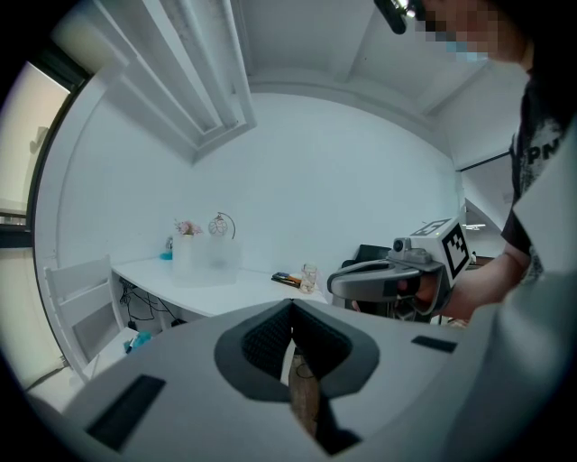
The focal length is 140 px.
(1) Which of the flowers at column 186, row 228 or the point at column 270, row 269 is the shorter distance from the camera? Format: JSON
Solution: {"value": "flowers at column 186, row 228"}
(2) What distance separates the flowers at column 186, row 228 from the point at column 243, row 182, in cm? Format: JSON
Solution: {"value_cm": 58.9}
(3) How far is the point at column 251, row 279 from where the picture was taken, in cm? Format: JSON
Solution: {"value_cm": 84.7}
